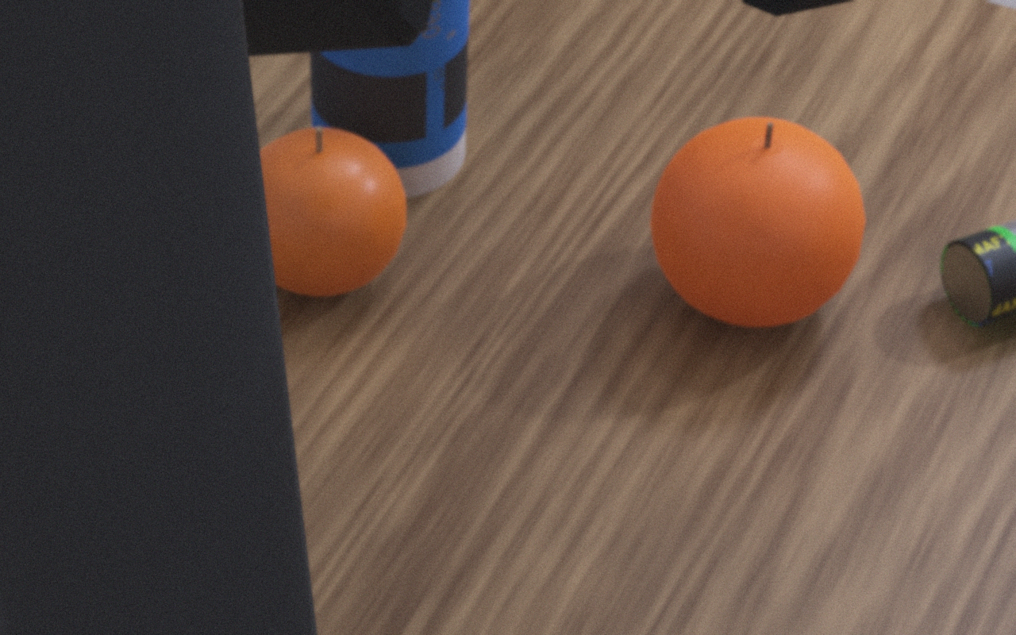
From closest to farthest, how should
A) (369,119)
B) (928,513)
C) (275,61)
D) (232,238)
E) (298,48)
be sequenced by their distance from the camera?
(232,238), (298,48), (928,513), (369,119), (275,61)

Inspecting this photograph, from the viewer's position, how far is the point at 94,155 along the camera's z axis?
0.437 meters

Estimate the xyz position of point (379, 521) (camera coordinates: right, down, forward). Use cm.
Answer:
(-4.3, 6.8, 84.8)

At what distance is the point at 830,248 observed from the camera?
883mm

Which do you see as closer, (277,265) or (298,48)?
(298,48)

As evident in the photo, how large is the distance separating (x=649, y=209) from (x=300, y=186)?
0.494 ft

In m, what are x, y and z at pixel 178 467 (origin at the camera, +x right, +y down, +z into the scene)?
(-0.061, 0.028, 0.470)

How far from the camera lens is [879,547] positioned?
0.847m

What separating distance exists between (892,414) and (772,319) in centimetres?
5.4

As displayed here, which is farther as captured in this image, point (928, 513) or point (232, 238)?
point (928, 513)

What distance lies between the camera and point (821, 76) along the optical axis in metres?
1.035

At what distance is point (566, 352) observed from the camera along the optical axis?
911 millimetres

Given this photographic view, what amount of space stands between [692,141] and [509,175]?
10.1 cm

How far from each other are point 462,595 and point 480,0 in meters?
0.328

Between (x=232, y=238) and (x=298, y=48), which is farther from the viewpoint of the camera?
(x=298, y=48)

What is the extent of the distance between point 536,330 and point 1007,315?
0.171 m

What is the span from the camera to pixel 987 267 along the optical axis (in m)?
0.906

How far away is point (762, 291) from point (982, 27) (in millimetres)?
239

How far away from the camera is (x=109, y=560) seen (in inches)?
18.76

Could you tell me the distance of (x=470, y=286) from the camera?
0.935 meters

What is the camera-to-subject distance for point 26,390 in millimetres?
460

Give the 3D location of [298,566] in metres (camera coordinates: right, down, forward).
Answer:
(-0.042, 0.050, 0.507)

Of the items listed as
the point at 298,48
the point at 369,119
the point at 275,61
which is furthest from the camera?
the point at 275,61
